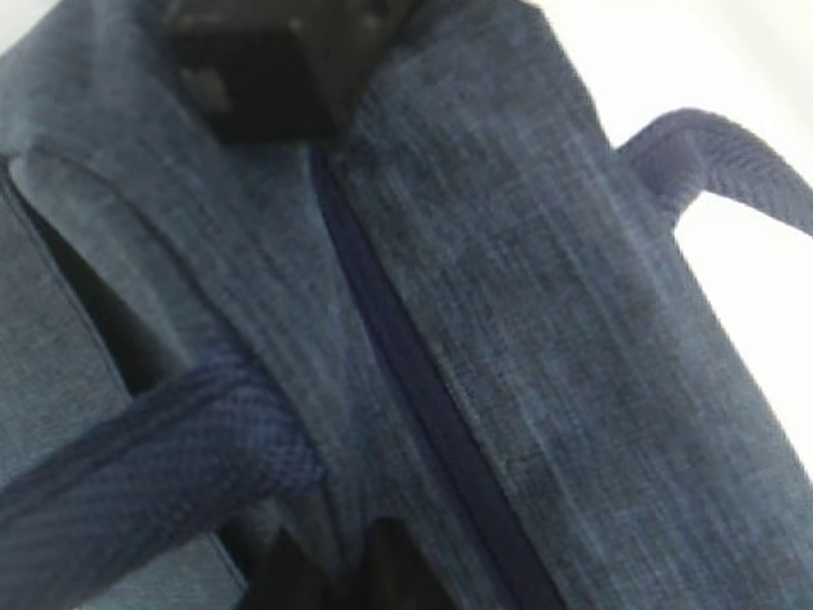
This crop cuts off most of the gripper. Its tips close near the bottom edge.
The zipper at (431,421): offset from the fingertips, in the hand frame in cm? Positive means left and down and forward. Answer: [-1.2, -2.4, 1.1]
